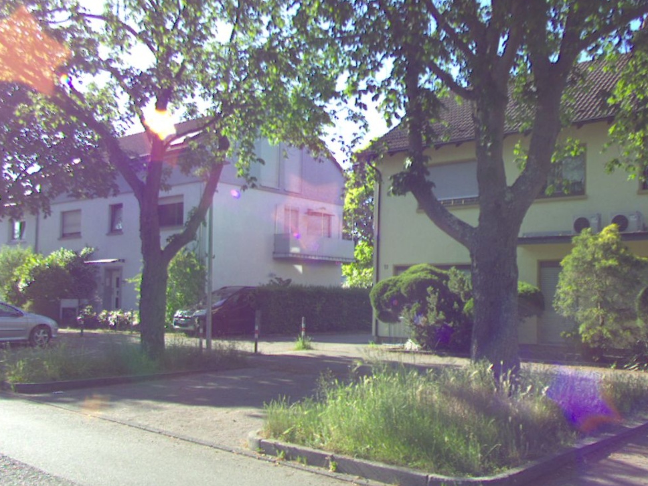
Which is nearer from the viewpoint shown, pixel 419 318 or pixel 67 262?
pixel 419 318

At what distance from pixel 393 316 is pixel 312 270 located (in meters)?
14.0

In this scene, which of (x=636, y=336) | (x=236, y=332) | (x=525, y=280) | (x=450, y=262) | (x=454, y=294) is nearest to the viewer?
(x=636, y=336)

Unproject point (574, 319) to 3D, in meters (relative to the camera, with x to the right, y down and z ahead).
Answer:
(5.64, 1.68, 14.71)

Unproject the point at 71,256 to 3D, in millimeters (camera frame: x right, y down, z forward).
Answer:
(-12445, 699, 33825)

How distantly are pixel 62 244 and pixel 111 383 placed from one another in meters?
24.7

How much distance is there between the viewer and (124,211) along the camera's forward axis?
3117 cm

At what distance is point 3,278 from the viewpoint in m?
34.1

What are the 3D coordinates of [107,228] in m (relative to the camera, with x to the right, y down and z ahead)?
(-10.15, -0.64, 32.05)

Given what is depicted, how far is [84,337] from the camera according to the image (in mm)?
25678

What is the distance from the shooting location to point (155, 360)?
1354 cm

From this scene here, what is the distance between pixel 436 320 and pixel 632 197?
5735 millimetres

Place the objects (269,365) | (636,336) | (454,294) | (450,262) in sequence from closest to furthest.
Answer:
1. (636,336)
2. (269,365)
3. (454,294)
4. (450,262)

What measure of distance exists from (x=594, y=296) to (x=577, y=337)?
0.96 meters

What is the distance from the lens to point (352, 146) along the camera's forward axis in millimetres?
15617

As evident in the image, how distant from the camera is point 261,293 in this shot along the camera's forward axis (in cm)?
2491

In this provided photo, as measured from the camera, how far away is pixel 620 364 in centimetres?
1554

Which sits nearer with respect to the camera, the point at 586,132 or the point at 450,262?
the point at 586,132

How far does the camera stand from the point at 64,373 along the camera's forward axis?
38.3 ft

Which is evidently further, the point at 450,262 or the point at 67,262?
the point at 67,262

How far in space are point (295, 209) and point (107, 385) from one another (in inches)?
786

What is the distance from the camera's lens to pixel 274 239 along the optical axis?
30008 millimetres

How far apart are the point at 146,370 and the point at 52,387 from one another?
90.7 inches
